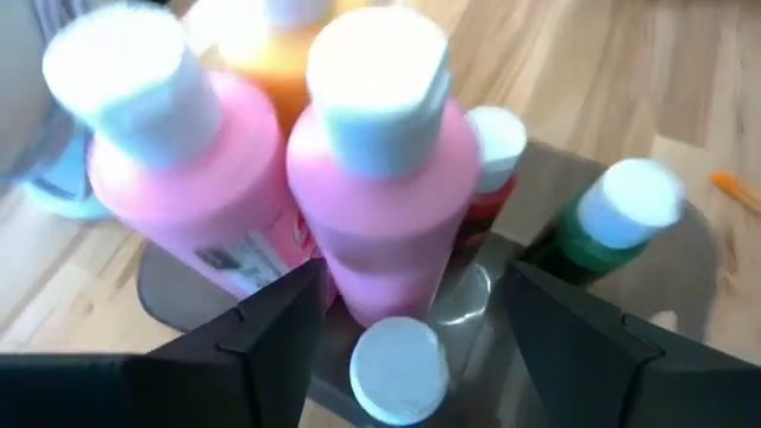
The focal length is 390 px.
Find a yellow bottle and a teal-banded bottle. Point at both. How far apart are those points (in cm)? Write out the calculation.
Yellow bottle: pixel (270, 30), depth ≈ 10.7 cm
Teal-banded bottle: pixel (598, 233), depth ≈ 14.3 cm
Difference across the image ≈ 12.7 cm
Depth difference = 14.3 − 10.7 = 3.6 cm
Straight-line distance = √(difference across the image² + depth difference²) = √(12.7² + 3.6²) = 13.2 cm
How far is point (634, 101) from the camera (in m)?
0.28
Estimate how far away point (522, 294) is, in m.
0.09
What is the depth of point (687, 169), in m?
0.25
